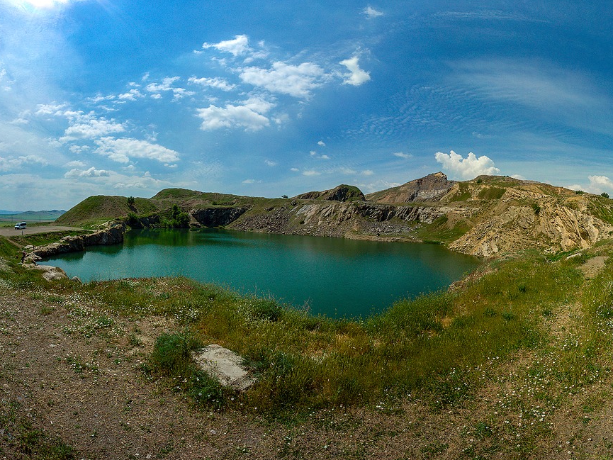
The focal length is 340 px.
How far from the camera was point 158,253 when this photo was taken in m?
61.9

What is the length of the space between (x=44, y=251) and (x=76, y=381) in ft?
188

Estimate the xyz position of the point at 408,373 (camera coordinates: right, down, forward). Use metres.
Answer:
(3.38, 4.73, 10.82)

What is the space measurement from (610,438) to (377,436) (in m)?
5.04

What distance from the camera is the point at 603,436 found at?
7.11 metres

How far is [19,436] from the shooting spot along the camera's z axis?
706cm

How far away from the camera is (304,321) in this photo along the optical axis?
1643cm

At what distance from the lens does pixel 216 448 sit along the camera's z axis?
7.33m

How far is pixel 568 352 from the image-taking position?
10849 mm

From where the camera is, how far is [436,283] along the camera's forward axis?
120ft

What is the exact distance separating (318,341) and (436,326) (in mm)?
5943

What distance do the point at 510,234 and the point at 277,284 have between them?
47403 mm

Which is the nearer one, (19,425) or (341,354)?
(19,425)

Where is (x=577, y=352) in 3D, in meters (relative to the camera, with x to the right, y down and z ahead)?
(9.00, 4.09, 10.71)

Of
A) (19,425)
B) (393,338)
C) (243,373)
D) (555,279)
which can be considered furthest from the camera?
(555,279)

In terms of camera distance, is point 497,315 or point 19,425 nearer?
point 19,425

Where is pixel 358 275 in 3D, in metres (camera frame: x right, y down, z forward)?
(6.58, 5.72, 41.38)

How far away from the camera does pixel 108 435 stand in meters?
7.48

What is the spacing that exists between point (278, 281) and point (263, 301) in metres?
19.0

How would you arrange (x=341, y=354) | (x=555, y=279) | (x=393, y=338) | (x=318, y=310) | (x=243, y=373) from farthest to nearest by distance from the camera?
1. (x=318, y=310)
2. (x=555, y=279)
3. (x=393, y=338)
4. (x=341, y=354)
5. (x=243, y=373)

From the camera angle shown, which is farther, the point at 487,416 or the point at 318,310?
the point at 318,310

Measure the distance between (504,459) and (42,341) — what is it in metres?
14.1

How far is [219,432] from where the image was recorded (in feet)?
25.8
